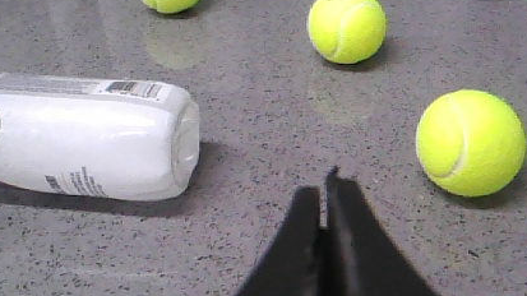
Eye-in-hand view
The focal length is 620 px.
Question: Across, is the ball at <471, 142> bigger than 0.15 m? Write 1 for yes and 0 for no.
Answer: 0

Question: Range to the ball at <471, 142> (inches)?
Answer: 14.4 in

